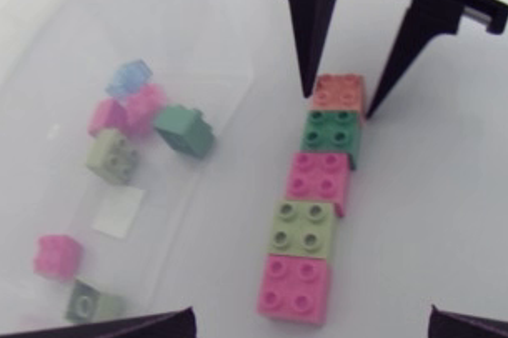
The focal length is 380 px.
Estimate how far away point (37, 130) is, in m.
0.350
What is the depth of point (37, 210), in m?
0.290
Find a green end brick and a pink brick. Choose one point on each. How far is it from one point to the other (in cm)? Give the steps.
Green end brick: at (332, 125), depth ~ 22.5 cm
Pink brick: at (295, 288), depth ~ 18.7 cm
Difference across the image ~ 9.4 cm
Depth difference = 22.5 - 18.7 = 3.8 cm
Total distance = sqrt(difference across the image**2 + depth difference**2) = sqrt(9.4**2 + 3.8**2) = 10.1 cm
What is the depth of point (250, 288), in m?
0.214
